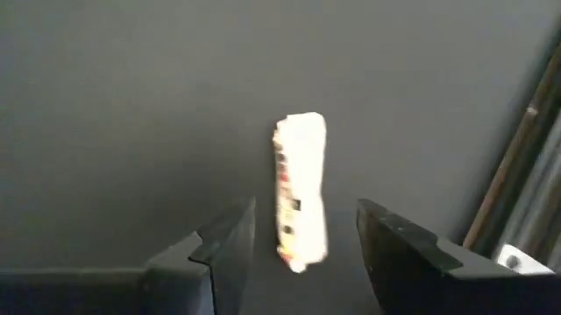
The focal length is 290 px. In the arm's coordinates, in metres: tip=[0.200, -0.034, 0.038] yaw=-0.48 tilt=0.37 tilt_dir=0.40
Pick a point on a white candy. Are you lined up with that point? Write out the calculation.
White candy: at (301, 192)
Where the gripper would land: (284, 189)
Offset right in the image ≈ 0.009 m
Offset up in the image ≈ -0.001 m
Image right, in the arm's axes = (cos(yaw), sin(yaw)) = (cos(-0.48), sin(-0.48)) = (0.887, -0.462)
Image up, in the arm's axes = (-sin(yaw), cos(yaw)) = (0.462, 0.887)
Move = offset right * image right + offset up * image up = 0.009 * (0.887, -0.462) + (-0.001) * (0.462, 0.887) = (0.008, -0.005) m
Target = tip + move = (0.200, -0.034) + (0.008, -0.005) = (0.208, -0.039) m
Length of the move = sqrt(0.008^2 + (-0.005)^2) = 0.009 m
Lined up (within 0.02 m)? 0.009 < 0.02, so yes
